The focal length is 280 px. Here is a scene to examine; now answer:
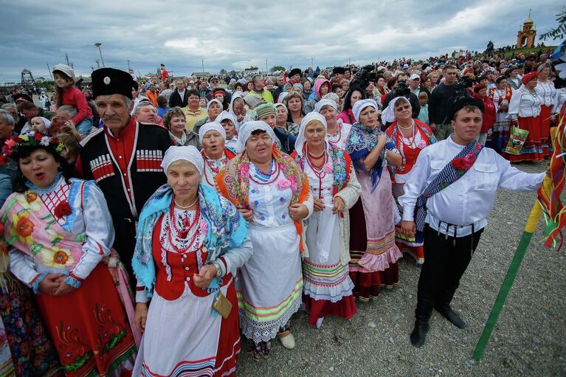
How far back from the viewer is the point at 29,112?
14.3 ft

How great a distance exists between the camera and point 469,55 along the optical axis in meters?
25.8

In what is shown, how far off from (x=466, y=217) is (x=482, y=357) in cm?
141

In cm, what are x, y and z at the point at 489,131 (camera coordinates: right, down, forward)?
(640, -176, 873)

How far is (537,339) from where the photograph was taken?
115 inches

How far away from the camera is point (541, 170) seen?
739cm

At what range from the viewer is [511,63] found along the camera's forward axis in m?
18.0

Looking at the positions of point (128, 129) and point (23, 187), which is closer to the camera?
point (23, 187)

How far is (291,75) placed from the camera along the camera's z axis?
1225 centimetres

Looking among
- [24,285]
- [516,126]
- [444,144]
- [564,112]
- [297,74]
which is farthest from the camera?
[297,74]

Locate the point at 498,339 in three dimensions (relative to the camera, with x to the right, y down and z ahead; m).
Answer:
(2.24, 1.57, 2.93)

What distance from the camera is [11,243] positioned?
2.13 m

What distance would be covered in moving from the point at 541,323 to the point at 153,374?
395cm

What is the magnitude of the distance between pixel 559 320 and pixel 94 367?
4.75m

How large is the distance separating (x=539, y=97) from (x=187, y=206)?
31.4ft

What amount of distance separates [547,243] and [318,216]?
181 centimetres

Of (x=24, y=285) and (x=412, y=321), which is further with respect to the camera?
(x=412, y=321)

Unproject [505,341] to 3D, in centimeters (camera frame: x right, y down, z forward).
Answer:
(230, 158, 291)

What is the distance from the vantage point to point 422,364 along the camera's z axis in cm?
273

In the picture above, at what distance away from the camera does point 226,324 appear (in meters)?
2.35

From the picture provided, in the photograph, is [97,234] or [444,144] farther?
[444,144]

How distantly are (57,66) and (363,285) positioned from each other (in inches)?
210

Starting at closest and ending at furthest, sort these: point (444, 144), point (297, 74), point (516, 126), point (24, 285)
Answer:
point (24, 285) → point (444, 144) → point (516, 126) → point (297, 74)
